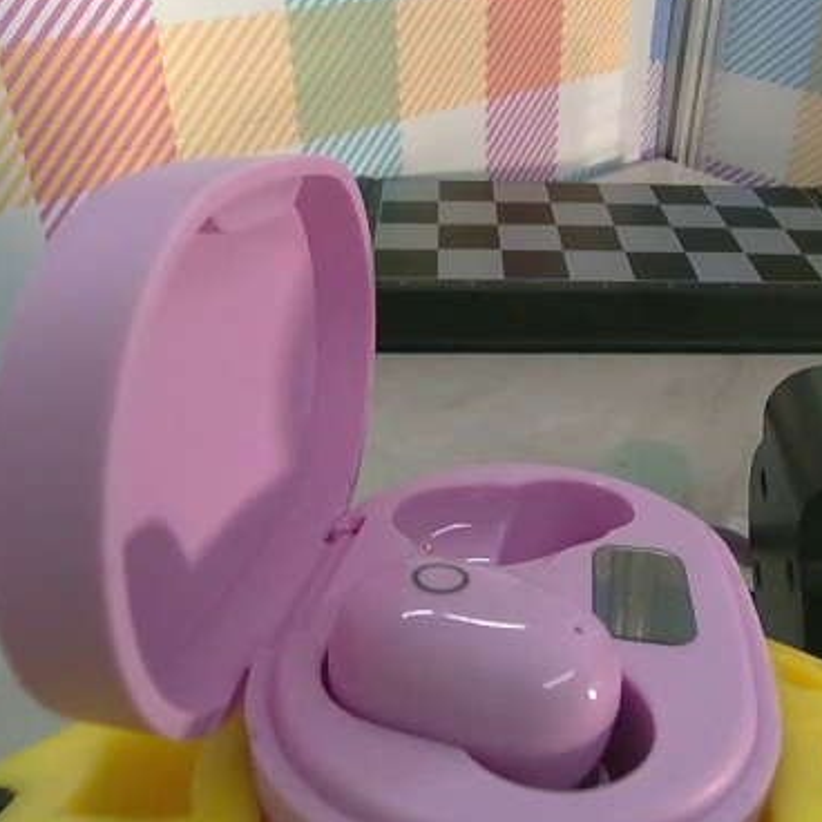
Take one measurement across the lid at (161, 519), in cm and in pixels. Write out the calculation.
Physical size ≈ 3.7 cm
Endpoints: (132, 727), (213, 161)
Apparent size = √((213 − 132)² + (727 − 161)²) = 572 px
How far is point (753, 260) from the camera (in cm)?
56.5
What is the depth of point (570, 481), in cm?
9.6
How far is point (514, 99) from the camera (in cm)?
73.9
